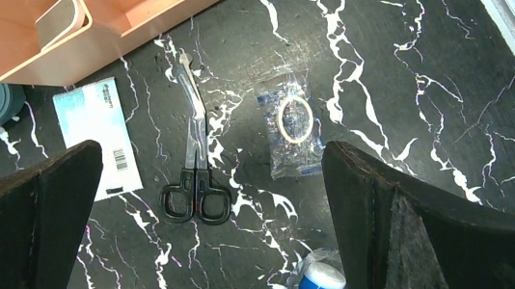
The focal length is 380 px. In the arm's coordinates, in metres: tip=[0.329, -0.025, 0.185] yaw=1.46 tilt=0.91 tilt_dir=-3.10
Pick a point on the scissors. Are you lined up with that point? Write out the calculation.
Scissors: pixel (196, 188)
Going straight down, the gripper lands at: (254, 128)
Error right in the image ≈ -0.050 m
Error up in the image ≈ -0.052 m
Image right, in the arm's axes = (cos(yaw), sin(yaw)) = (cos(1.46), sin(1.46)) = (0.111, 0.994)
Image up, in the arm's axes = (-sin(yaw), cos(yaw)) = (-0.994, 0.111)
Move = error right · image right + error up · image up = -0.050 · (0.111, 0.994) + (-0.052) · (-0.994, 0.111) = (0.046, -0.055) m
New position = tip + move = (0.329, -0.025) + (0.046, -0.055) = (0.375, -0.080) m
Distance to move = √(0.046² + (-0.055)²) = 0.072 m
Lined up (within 0.02 m)? 0.072 ≥ 0.02, so no
